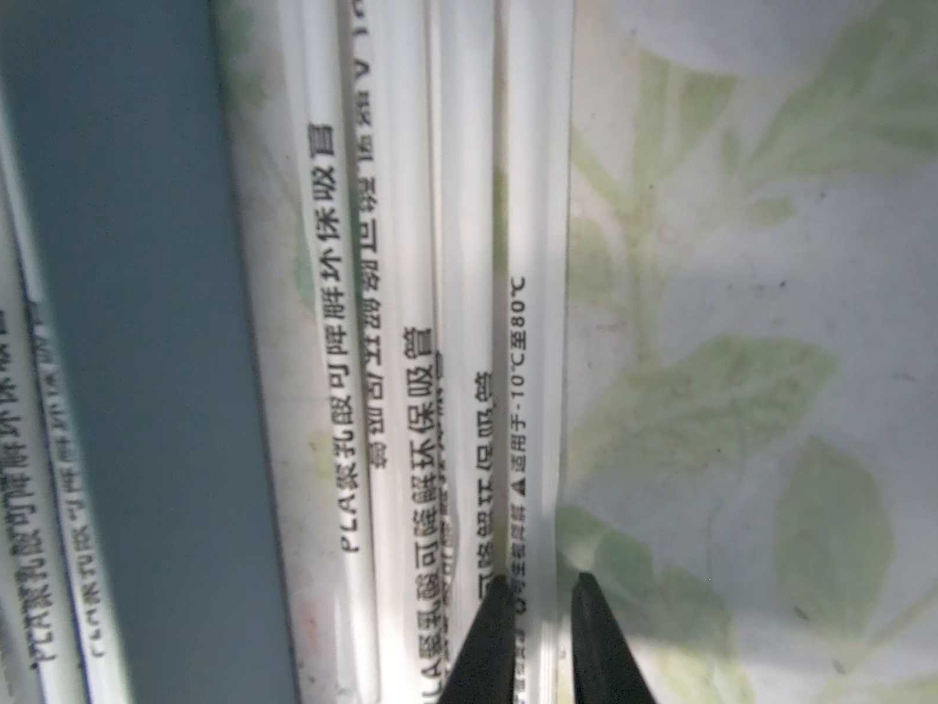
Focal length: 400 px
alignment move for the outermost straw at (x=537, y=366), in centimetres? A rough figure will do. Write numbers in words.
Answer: Right zero centimetres and up five centimetres.
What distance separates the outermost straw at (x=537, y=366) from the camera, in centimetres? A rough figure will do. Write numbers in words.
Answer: Nine centimetres.
